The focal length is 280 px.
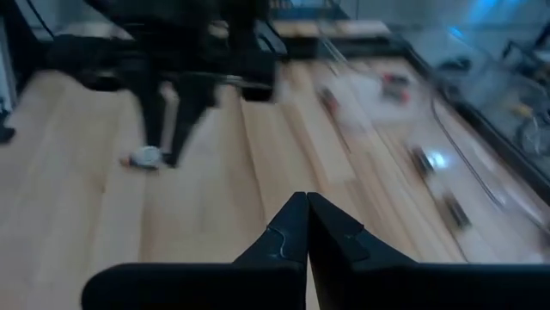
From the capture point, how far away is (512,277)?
0.034 meters

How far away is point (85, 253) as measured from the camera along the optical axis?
0.283m

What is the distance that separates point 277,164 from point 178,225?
0.488ft

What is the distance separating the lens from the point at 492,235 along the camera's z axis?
1.112 ft

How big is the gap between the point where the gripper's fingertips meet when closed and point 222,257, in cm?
21.5

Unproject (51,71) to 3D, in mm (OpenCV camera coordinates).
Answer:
(-396, -149, 483)

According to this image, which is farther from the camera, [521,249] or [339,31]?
[339,31]

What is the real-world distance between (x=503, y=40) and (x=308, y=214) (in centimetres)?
380.4

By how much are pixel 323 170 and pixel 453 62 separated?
387mm

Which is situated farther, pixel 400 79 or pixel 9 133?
pixel 400 79

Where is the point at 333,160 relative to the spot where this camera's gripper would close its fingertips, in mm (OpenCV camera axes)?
(69, -13, 289)

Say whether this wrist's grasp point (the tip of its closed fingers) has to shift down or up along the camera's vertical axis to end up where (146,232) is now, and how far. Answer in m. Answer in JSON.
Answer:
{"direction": "down", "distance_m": 0.065}

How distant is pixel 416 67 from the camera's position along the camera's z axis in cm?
59.5

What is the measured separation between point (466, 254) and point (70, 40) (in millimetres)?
448

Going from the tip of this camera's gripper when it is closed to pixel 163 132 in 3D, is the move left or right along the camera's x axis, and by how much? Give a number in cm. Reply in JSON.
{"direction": "left", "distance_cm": 10.7}

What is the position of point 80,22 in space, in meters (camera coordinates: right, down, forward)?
(-0.424, -0.287, 0.595)

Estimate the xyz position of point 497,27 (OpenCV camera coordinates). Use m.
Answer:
(2.444, -1.434, 3.070)

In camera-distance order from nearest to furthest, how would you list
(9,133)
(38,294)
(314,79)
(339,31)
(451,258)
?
(38,294)
(451,258)
(9,133)
(314,79)
(339,31)

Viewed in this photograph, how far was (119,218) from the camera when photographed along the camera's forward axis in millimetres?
312

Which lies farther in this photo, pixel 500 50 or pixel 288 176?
pixel 500 50

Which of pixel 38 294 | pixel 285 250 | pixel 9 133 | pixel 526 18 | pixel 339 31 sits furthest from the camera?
pixel 526 18

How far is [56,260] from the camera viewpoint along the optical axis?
0.276 metres

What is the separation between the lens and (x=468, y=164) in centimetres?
41.8

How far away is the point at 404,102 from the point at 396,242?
0.287 m

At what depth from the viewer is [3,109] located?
0.408m

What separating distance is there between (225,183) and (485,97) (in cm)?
47.9

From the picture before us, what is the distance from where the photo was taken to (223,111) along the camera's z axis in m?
0.451
